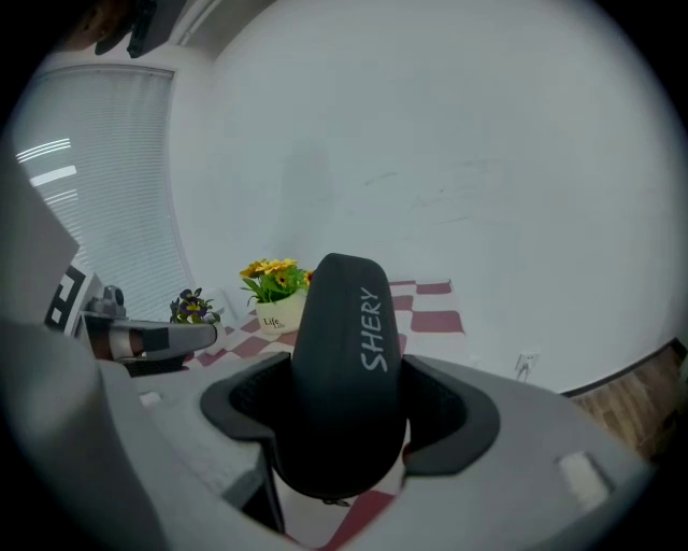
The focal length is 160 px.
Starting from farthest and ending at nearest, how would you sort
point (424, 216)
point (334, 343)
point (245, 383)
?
point (424, 216), point (334, 343), point (245, 383)

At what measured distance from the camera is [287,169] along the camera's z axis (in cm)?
51.8

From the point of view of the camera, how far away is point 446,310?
26.9cm

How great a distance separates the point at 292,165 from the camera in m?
0.503

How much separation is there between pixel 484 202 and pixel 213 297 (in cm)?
111.2

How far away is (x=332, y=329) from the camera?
3.71 inches

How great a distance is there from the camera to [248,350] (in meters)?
0.291

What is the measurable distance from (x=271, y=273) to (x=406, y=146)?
18.43 inches

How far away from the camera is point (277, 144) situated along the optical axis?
0.495m

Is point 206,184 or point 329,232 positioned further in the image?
point 206,184

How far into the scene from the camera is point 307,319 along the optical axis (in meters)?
0.103

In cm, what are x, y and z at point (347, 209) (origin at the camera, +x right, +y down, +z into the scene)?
(0.5, -20.8, 48.2)

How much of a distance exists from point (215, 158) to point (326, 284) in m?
1.125

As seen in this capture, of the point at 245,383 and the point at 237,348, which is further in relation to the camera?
the point at 237,348

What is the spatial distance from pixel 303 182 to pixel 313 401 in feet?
1.981

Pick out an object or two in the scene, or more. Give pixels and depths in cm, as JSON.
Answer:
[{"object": "black rounded case", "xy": [343, 377], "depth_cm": 7.7}]

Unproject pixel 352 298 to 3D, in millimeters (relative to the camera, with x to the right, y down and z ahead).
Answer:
(4, 14, 104)

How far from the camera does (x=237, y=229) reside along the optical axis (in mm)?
731
